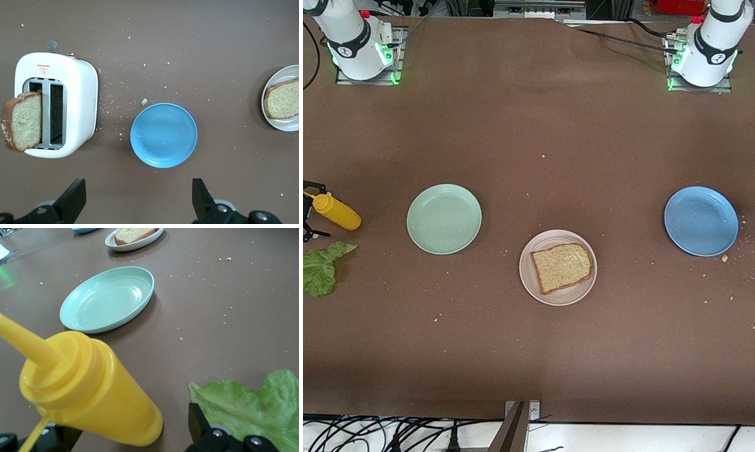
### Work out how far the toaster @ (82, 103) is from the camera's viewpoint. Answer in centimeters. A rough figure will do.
Approx. 39 cm.

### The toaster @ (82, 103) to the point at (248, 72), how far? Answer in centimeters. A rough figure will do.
Approx. 47 cm.

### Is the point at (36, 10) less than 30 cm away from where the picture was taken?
Nope.

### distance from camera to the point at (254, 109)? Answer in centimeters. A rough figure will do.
Approx. 56 cm.

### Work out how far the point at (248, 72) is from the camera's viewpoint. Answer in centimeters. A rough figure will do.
Approx. 54 cm.

